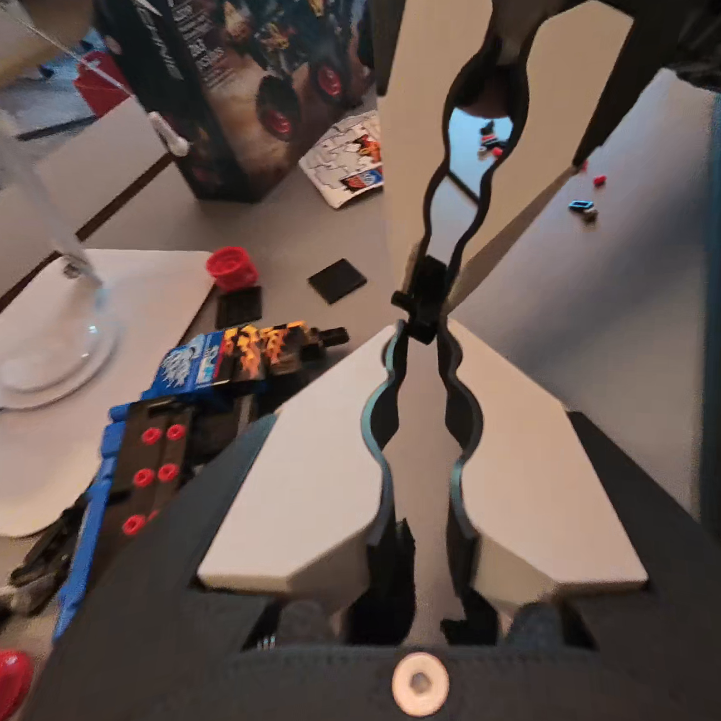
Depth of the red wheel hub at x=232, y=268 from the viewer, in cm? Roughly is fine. around 35 cm
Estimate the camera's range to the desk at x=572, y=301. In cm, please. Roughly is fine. around 27 cm
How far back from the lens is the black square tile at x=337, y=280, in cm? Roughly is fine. around 33 cm
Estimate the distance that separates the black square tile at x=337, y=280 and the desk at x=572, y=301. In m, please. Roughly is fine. around 0.16 m
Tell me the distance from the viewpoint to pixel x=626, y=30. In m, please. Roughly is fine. around 0.12 m
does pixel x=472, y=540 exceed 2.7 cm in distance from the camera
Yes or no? yes
